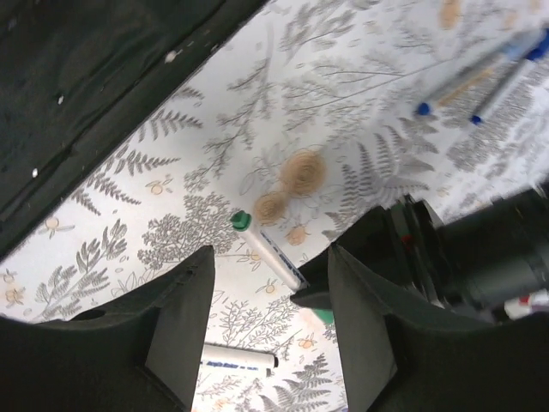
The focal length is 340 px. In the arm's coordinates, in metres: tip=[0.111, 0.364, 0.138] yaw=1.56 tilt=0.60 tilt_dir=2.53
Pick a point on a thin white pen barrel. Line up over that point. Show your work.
Thin white pen barrel: at (508, 85)
Going straight down, the gripper lands at: (214, 177)
Offset right in the picture ≈ 0.277 m
Offset up in the picture ≈ 0.063 m
Picture right, in the arm's axes = (cos(yaw), sin(yaw)) = (cos(1.56), sin(1.56)) = (0.011, 1.000)
Picture up, in the arm's axes = (-sin(yaw), cos(yaw)) = (-1.000, 0.011)
Move = offset right × picture right + offset up × picture up = 0.277 × (0.011, 1.000) + 0.063 × (-1.000, 0.011) = (-0.060, 0.278) m
Target = tip + move = (0.111, 0.364) + (-0.060, 0.278) = (0.051, 0.642) m
Length of the move = √((-0.060)² + 0.278²) = 0.284 m
Already lined up (within 0.02 m)? 0.284 ≥ 0.02, so no
